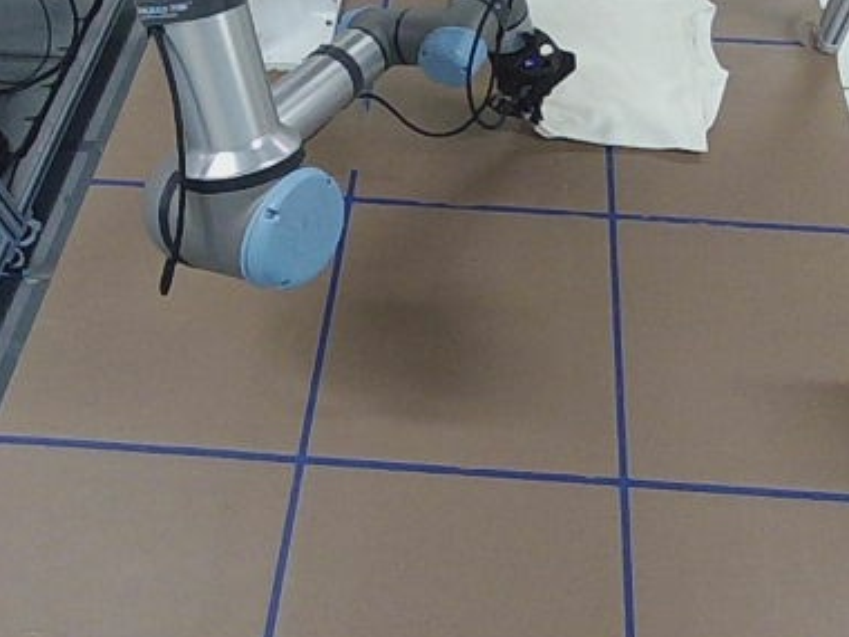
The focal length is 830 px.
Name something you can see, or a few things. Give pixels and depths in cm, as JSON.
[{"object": "cream long-sleeve cat shirt", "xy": [640, 36], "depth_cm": 146.2}]
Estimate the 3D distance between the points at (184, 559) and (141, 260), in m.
0.436
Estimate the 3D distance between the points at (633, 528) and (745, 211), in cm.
52.1
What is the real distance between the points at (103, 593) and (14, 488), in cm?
18.3
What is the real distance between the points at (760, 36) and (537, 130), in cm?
48.3
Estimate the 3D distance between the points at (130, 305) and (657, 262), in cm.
75.0
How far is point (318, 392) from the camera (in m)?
1.080
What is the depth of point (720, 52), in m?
1.448
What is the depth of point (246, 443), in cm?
103.6
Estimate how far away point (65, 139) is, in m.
2.381
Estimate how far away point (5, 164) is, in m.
2.198
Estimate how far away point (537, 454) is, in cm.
103.1
